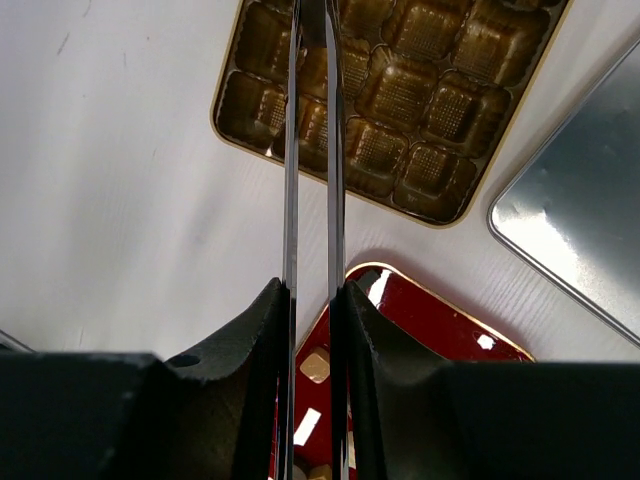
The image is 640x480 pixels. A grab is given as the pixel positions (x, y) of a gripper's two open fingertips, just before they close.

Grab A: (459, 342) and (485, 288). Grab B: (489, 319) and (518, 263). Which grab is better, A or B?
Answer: A

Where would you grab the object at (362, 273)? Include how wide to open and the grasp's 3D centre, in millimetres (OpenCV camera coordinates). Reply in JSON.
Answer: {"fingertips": [[428, 311], [449, 281]], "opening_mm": 29, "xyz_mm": [91, 44, 302]}

